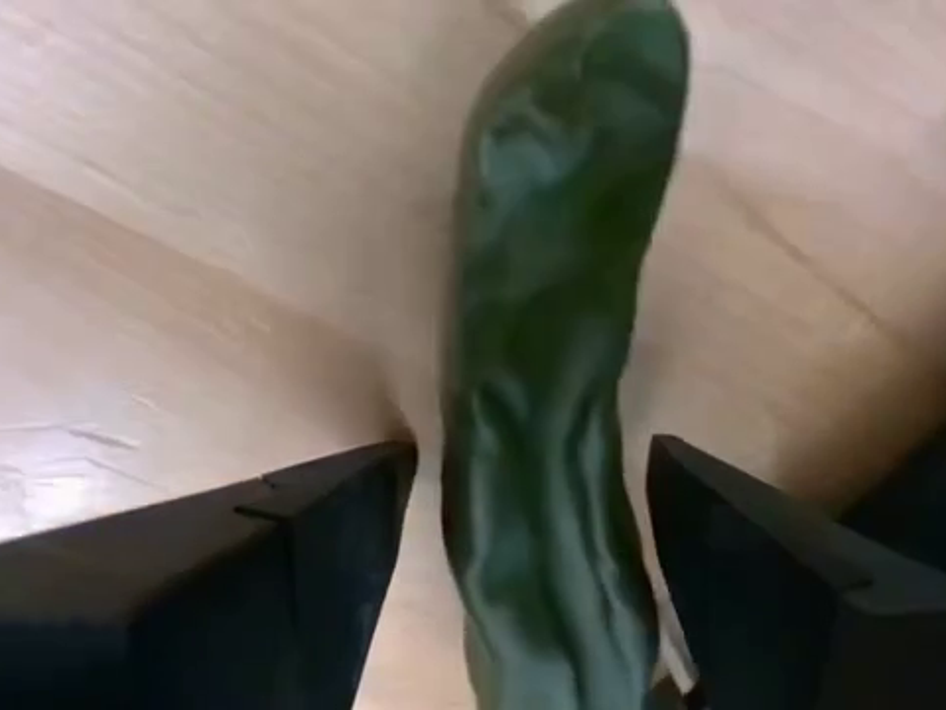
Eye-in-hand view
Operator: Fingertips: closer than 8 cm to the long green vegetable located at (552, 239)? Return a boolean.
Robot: True
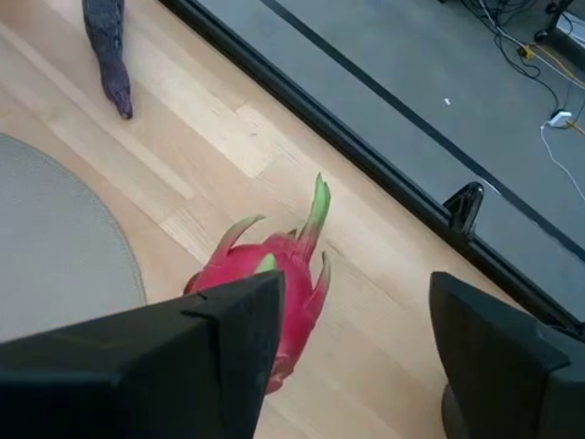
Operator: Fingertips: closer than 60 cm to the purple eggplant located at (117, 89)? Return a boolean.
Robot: True
